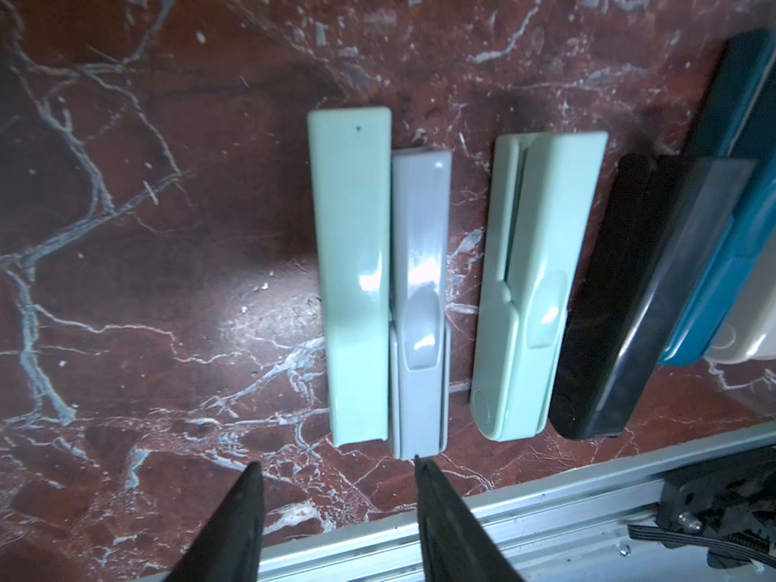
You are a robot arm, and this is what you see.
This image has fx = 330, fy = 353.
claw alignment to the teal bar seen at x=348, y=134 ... Right 0.3cm, then up 8.2cm.
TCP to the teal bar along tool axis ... 5.3cm.
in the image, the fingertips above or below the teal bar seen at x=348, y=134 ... Below.
